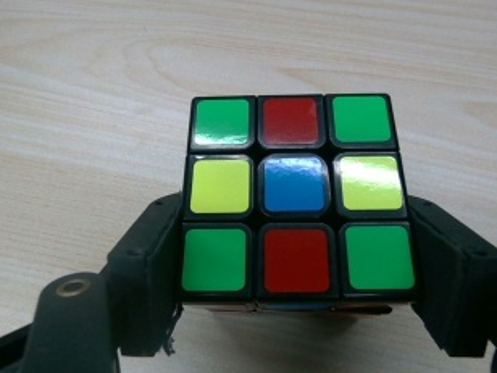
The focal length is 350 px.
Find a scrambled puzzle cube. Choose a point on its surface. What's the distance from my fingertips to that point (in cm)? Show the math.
Where the fingertips would meet: pixel (286, 214), depth ≈ 11.2 cm
Scrambled puzzle cube: pixel (296, 244), depth ≈ 8.1 cm
Forward = object depth - fingertip depth = 8.1 - 11.2 = -3.1 cm
Right of the fingertips ≈ 0.0 cm
Down from the fingertips ≈ 0.5 cm
Total distance = sqrt(forward^2 + right^2 + down^2) = sqrt((-3.1)^2 + 0.0^2 + 0.5^2) = 3.1 cm
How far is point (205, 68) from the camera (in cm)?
17.4
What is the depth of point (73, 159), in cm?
15.7
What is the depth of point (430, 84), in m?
0.166
